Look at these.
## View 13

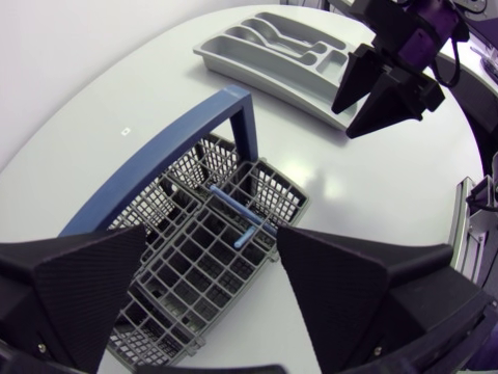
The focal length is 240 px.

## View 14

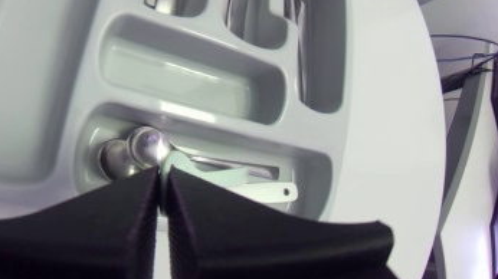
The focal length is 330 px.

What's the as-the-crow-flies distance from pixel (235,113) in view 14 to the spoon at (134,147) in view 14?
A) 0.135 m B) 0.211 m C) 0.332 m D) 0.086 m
D)
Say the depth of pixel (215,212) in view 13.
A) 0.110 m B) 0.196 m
B)
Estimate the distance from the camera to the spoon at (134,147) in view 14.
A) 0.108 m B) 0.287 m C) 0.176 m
C)
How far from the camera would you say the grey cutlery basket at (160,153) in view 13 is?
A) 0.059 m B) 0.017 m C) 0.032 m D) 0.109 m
D)
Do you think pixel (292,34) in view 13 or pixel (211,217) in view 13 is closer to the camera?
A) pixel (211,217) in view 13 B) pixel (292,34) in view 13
A)
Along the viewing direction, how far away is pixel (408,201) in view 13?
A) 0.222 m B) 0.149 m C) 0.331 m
C)
